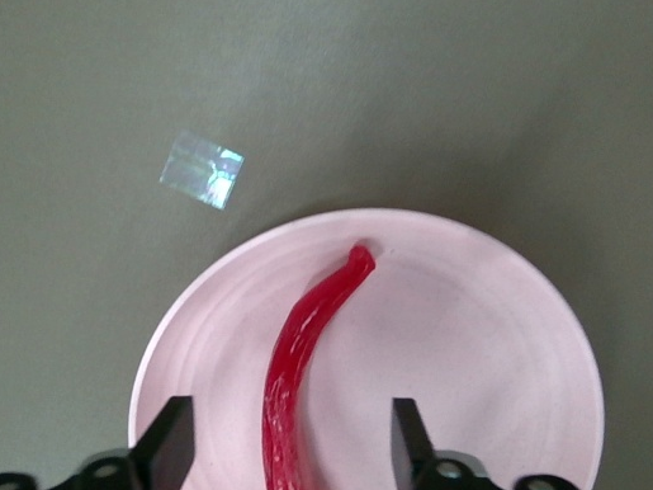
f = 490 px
the spot at (117,434) distance from the red chili pepper at (280,400)	86 mm
the spot at (206,401) distance from the spot at (57,358)	73 mm
the spot at (382,410) distance from the spot at (271,125)	134 mm
